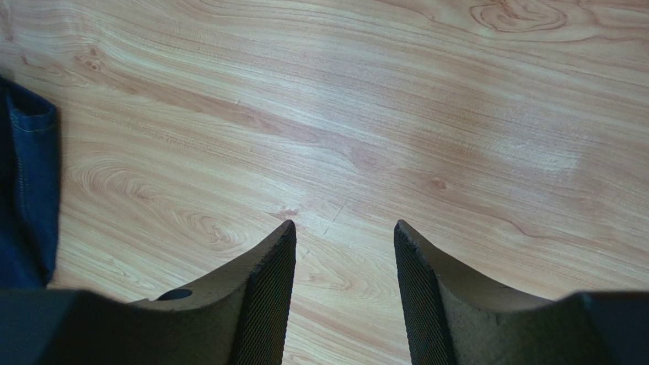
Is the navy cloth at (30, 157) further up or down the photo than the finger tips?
In the photo, the navy cloth at (30, 157) appears further up.
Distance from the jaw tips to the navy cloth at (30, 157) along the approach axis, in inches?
Around 5.1 in forward.
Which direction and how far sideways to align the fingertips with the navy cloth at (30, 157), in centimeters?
Estimate: 27.8 cm to the left.
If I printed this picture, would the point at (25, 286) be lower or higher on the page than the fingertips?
In the picture, the point at (25, 286) appears lower than the fingertips.
